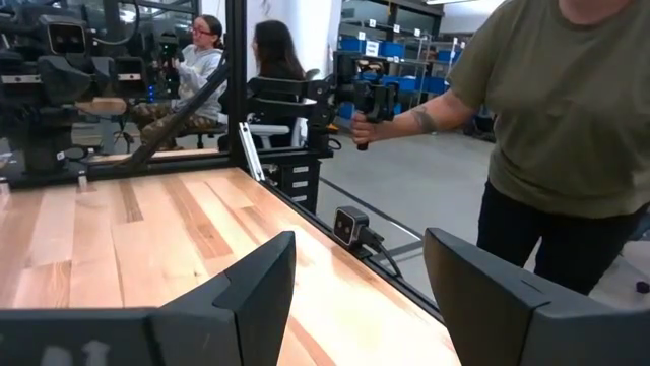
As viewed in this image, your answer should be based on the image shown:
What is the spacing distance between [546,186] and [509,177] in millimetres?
84

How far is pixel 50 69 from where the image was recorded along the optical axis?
0.444m

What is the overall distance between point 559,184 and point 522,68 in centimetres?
25.6

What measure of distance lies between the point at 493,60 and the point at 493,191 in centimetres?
34.1

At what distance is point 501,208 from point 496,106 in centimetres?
28.9

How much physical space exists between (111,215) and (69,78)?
0.669 feet

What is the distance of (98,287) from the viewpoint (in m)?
0.356

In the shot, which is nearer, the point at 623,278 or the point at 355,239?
the point at 355,239

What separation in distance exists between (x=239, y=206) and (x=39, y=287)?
0.287 metres

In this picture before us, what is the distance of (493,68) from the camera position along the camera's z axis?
678 mm

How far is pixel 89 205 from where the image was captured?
53.5 centimetres

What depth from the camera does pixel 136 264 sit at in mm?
399

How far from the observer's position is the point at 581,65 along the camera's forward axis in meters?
0.559

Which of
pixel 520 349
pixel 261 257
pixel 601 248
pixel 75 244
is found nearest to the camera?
pixel 520 349

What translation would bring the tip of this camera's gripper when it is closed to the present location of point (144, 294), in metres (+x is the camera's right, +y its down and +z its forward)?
(-0.208, 0.098, 0.243)

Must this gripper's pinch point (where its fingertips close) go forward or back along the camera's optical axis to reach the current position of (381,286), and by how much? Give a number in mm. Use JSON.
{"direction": "forward", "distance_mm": 293}

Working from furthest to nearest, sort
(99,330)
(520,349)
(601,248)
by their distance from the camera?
(601,248) > (520,349) > (99,330)

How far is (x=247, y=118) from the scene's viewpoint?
0.767 m

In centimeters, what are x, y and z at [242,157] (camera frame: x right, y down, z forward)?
(-20.4, -6.9, 78.2)

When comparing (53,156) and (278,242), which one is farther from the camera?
(53,156)

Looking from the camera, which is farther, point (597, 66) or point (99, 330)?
point (597, 66)

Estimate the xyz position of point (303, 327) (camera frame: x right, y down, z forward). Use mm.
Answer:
(-25, 141, 327)

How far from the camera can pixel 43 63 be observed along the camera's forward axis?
0.441 metres

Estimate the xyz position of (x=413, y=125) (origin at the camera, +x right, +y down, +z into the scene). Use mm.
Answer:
(199, -141, 766)

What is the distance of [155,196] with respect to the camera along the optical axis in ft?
1.944

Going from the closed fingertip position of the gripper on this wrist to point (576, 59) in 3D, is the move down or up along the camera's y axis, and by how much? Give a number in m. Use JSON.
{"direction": "up", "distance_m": 0.237}

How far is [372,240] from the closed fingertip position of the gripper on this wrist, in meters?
0.341
